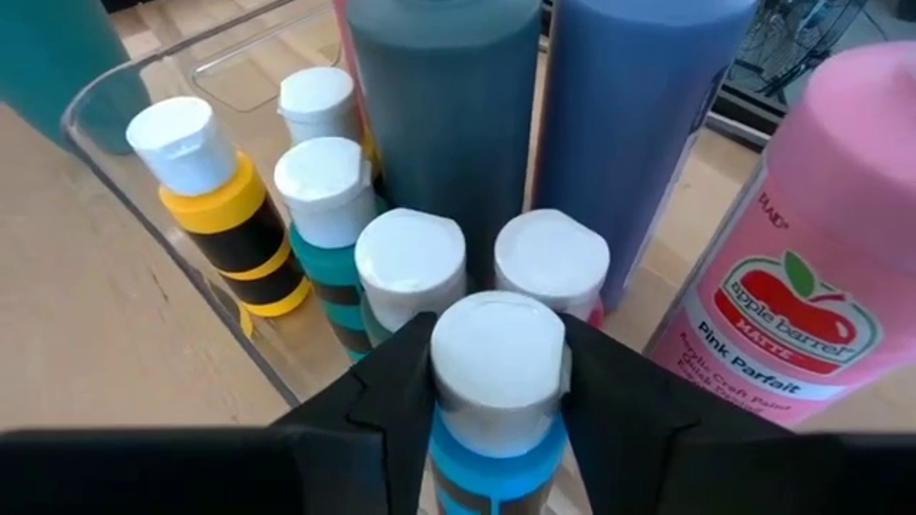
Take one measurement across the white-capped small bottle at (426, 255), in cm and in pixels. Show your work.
Physical span: about 2.7 cm
Opposite edges: (361, 283), (464, 240)
Span in pixels = sqrt((464 - 361)^2 + (283 - 240)^2) = 112 px
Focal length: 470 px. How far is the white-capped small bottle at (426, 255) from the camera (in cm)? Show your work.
Distance from the camera = focal length * physical span / span in pixels = 470 * 2.7 / 112 = 11.3 cm
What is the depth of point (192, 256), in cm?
24.7
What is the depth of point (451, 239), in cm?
11.3
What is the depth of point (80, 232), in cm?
26.1
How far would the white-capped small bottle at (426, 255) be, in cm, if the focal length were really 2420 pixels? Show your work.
Distance from the camera = focal length * physical span / span in pixels = 2420 * 2.7 / 112 = 58.3 cm
